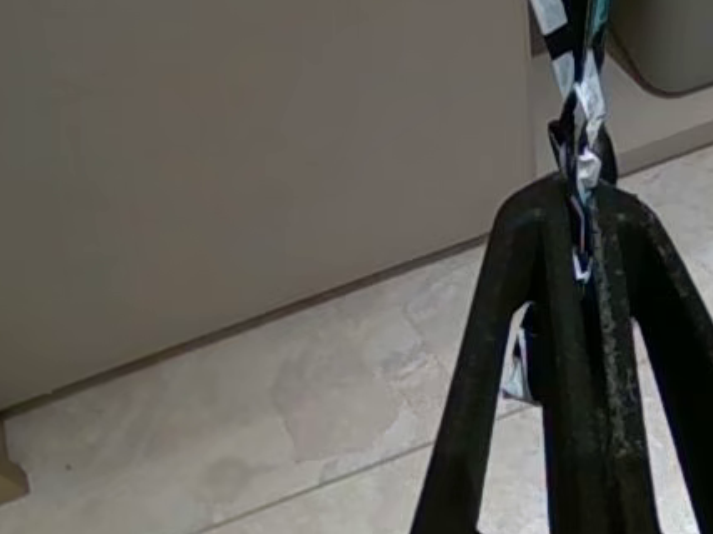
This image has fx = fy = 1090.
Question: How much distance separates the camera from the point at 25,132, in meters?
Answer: Looks like 0.541 m.

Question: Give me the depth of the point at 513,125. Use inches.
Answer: Maybe 25.9 in.

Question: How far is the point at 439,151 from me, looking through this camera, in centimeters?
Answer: About 65.8 cm from the camera.

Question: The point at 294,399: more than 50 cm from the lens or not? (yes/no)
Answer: Yes.

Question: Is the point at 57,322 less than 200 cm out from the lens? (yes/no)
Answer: Yes.

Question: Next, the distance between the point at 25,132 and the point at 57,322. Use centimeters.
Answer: Close to 18.0 cm.

